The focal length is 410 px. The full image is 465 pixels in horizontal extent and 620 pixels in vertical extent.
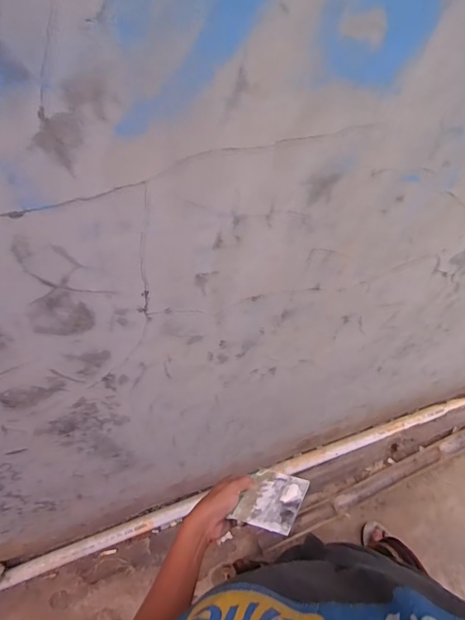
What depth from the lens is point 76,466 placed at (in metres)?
0.712

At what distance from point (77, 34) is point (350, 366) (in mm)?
679

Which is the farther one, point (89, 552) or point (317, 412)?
point (89, 552)

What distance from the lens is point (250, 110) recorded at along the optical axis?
10.88 inches

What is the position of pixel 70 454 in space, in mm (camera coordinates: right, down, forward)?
(-261, 233, 657)

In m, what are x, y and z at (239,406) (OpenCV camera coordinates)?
(0.013, 0.176, 0.748)

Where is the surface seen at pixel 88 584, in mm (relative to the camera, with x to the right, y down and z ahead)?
(-397, 758, 1129)

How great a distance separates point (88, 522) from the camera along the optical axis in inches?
42.56

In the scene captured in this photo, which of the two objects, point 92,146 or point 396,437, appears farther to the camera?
point 396,437

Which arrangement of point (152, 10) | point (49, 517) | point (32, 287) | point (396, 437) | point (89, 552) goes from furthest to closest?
1. point (396, 437)
2. point (89, 552)
3. point (49, 517)
4. point (32, 287)
5. point (152, 10)

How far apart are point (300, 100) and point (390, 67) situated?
0.068 metres

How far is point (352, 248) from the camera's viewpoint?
45.3 cm

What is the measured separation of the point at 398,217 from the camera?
43.4 cm

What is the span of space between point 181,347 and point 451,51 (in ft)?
1.260

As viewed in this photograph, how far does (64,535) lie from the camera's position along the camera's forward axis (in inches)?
42.90

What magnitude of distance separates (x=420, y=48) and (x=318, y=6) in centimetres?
9.1

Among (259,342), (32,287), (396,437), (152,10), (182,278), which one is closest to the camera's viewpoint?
(152,10)

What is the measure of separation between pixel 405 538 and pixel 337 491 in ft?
0.774

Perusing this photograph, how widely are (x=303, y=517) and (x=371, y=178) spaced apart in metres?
1.136

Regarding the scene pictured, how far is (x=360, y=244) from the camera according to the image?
452 millimetres

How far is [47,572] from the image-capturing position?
110.3 centimetres

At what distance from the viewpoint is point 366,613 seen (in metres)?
0.268
